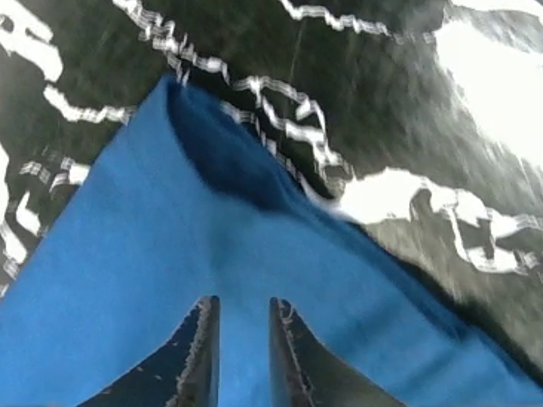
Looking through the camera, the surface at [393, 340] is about 0.195 meters away.
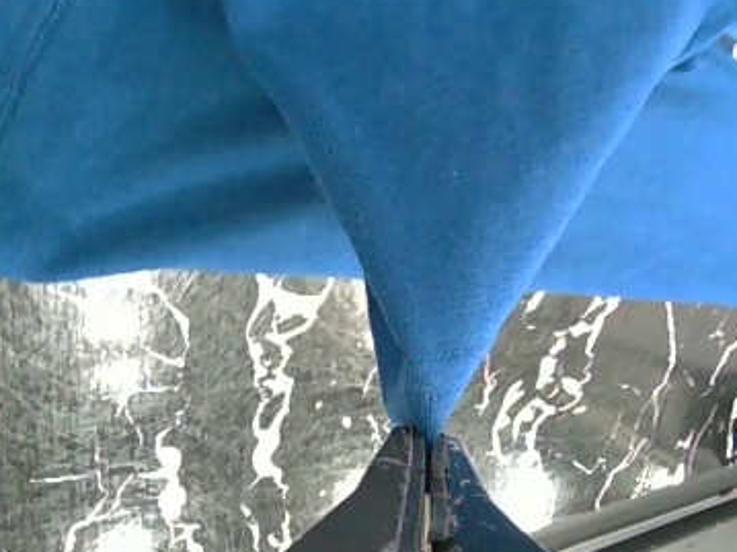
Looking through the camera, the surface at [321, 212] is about 0.240 meters away.
